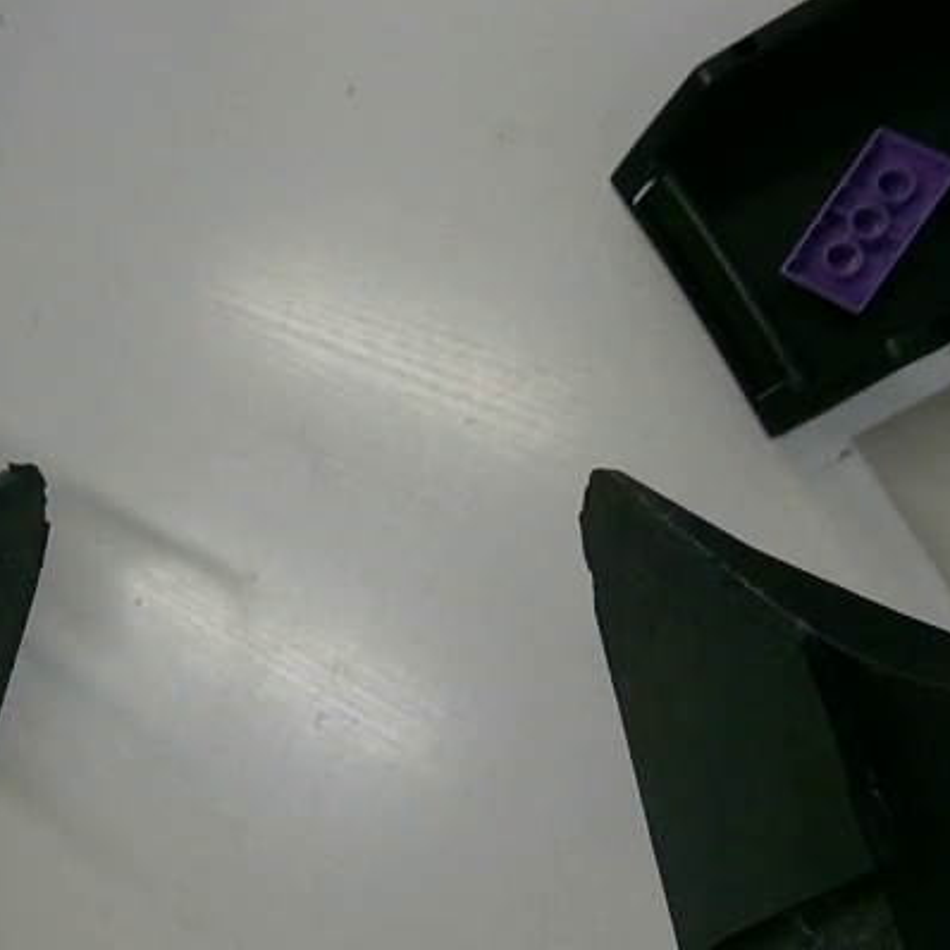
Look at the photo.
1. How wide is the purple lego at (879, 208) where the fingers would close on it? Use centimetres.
My estimate is 3.2 centimetres.
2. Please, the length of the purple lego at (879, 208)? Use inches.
I'd say 2.5 inches.
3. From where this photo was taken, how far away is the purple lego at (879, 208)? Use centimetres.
33.8 centimetres.
